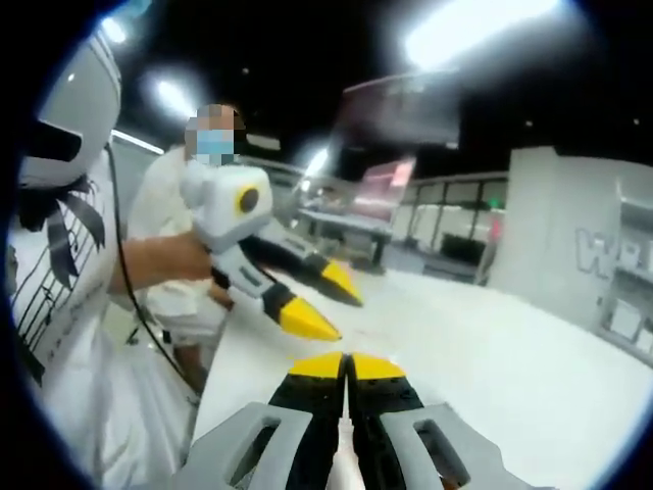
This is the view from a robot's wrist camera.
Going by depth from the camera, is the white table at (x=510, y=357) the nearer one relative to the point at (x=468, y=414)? No.
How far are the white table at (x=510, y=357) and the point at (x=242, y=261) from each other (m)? The distance is about 0.391 metres.
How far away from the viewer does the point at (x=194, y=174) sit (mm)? It's 145 millimetres away.
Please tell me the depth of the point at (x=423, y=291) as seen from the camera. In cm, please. Depth: 55.7 centimetres.
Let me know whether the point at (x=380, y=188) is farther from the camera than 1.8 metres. No.
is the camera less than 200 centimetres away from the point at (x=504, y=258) No.
